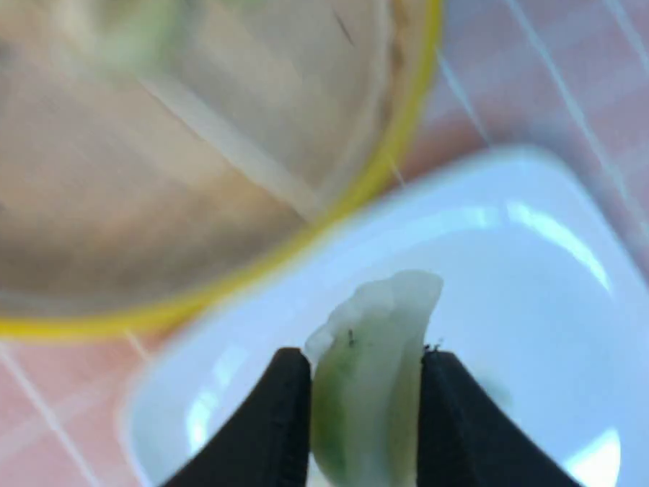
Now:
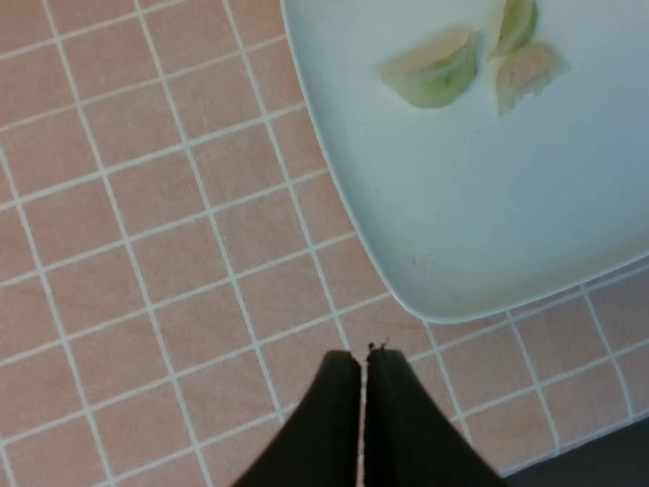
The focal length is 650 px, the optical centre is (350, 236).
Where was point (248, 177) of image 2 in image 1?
out of view
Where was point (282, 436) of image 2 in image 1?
on the gripper
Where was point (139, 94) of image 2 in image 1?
out of view
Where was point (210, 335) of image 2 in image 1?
out of view
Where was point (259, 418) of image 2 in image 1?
out of view
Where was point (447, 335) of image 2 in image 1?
out of view
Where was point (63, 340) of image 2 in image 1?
out of view
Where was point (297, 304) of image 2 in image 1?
out of view
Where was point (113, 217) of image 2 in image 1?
out of view
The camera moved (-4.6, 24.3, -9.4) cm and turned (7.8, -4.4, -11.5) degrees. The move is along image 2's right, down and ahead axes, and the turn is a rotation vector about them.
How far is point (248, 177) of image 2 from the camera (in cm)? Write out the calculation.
Match in image 1: out of view, so can't triangulate
Depth ≈ 37.3 cm
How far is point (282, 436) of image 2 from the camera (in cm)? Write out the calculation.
Match in image 1: it moves with the camera, so can't triangulate
Depth ≈ 8.5 cm
